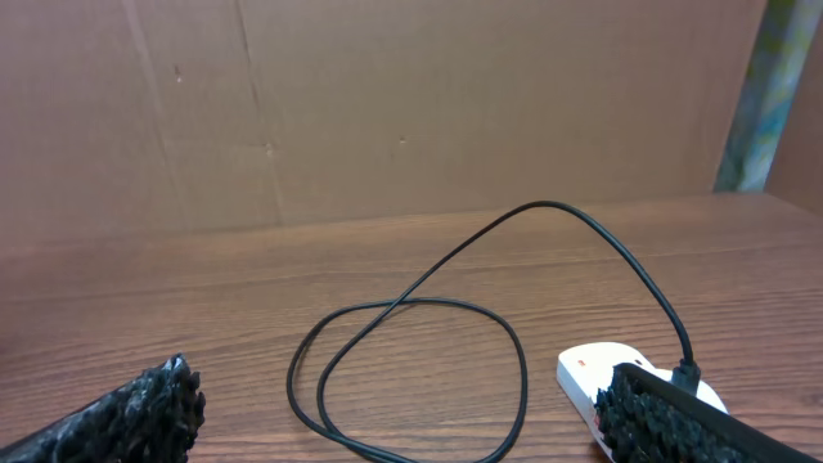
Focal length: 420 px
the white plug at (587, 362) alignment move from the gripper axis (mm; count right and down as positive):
+130, +143
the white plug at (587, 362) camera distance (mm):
304
